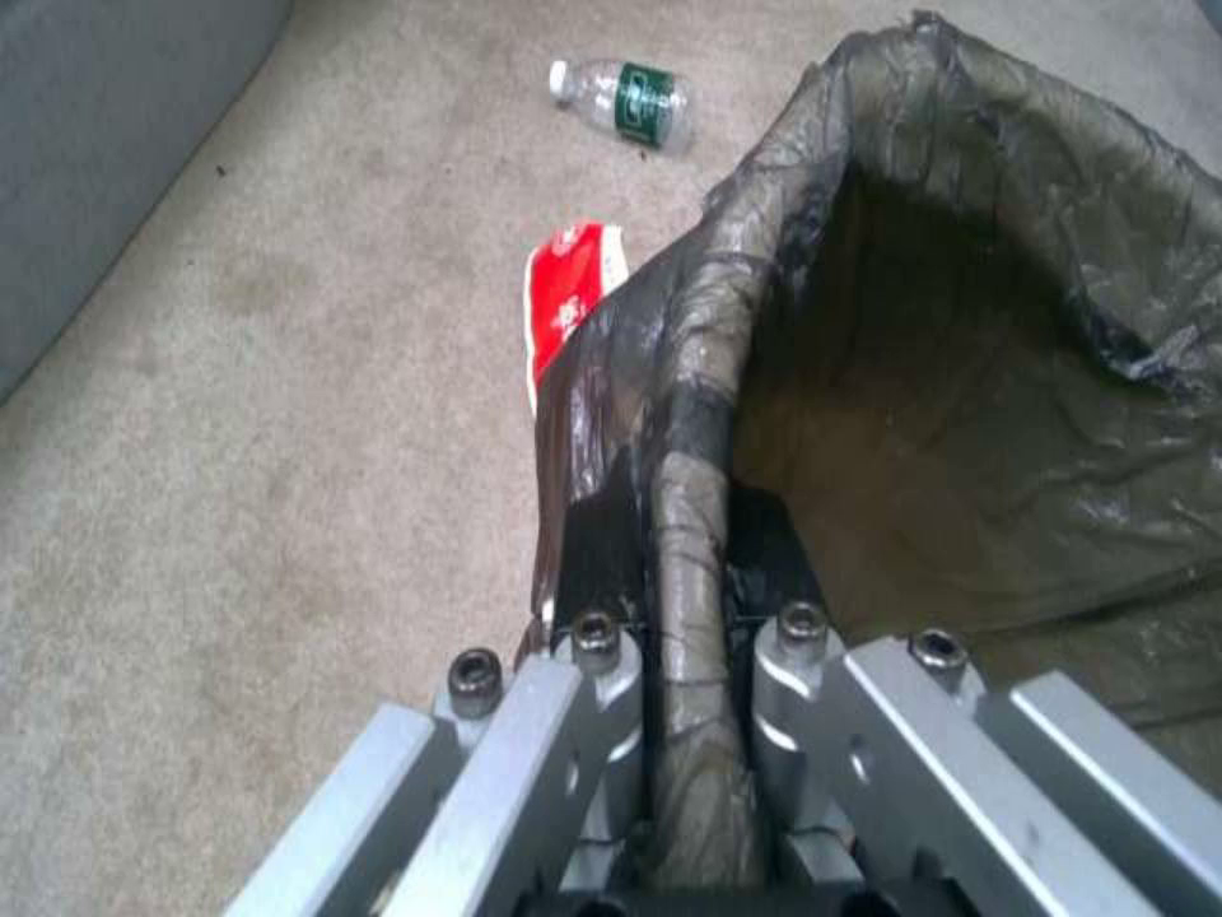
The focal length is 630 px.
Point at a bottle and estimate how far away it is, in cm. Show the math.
Pixel: (638, 103)
Endpoints: (549, 80), (693, 118)
Size in the image = sqrt((693 - 549)**2 + (118 - 80)**2) = 149 px
Physical size ~ 17.9 cm
Depth = focal length * physical size / size in the image = 630 * 17.9 / 149 = 75.7 cm
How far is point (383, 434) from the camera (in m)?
0.51
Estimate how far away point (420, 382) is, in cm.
54.6
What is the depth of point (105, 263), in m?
0.57
